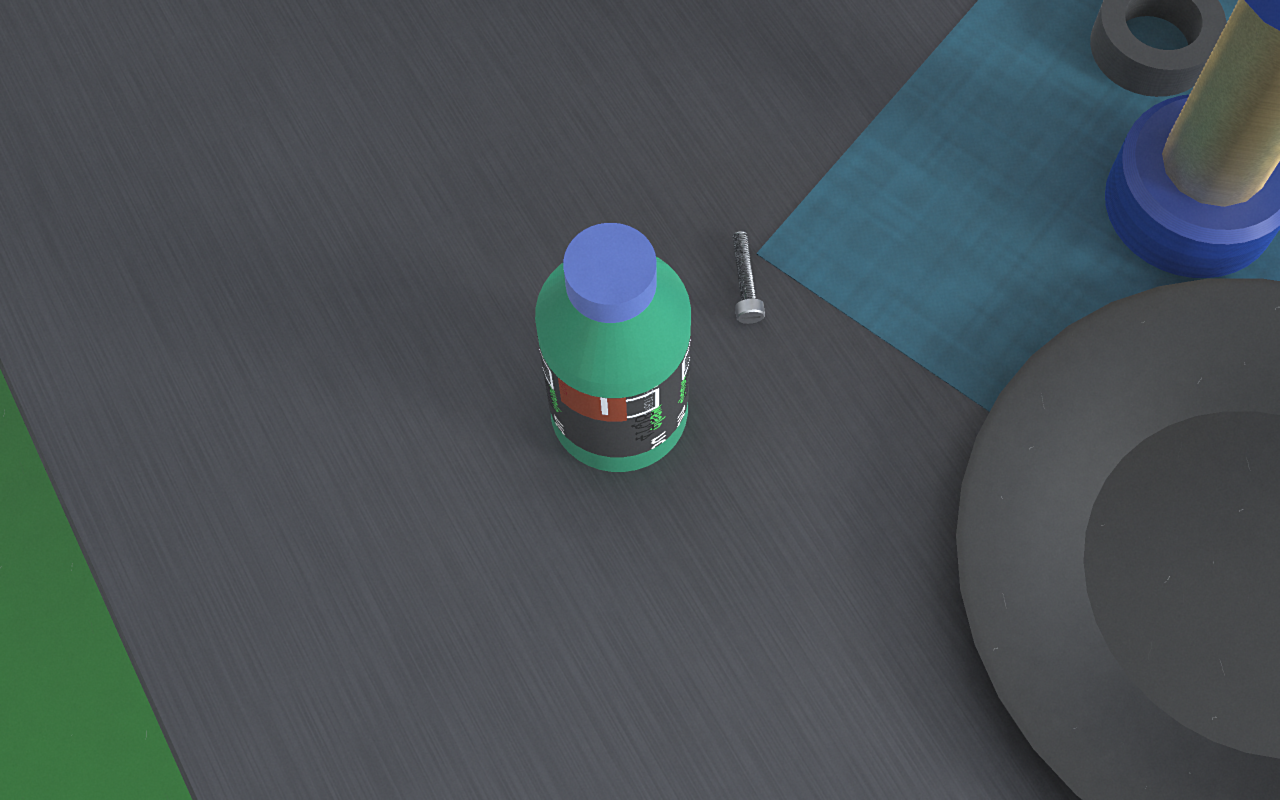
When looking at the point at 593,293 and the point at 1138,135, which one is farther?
the point at 1138,135

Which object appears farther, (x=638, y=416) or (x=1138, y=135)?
(x=1138, y=135)

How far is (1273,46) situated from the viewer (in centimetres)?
52.5

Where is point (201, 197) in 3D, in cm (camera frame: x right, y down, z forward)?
(-18.1, -8.4, 65.8)

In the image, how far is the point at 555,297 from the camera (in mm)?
531

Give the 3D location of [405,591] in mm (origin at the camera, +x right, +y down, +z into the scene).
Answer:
(-87, 71, 587)

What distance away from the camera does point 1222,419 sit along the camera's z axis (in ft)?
1.987

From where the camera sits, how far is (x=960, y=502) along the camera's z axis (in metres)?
0.576

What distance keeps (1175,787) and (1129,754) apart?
1.8cm

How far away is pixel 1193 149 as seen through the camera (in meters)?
0.590

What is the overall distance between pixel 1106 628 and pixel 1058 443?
0.070 metres

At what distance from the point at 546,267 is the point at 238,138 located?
146 millimetres

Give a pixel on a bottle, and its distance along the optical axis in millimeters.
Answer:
(615, 349), 524 millimeters

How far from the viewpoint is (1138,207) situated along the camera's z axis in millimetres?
615

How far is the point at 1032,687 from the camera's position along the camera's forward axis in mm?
552

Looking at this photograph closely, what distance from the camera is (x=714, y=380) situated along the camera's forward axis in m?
0.621

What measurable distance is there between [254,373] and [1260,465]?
0.387 meters
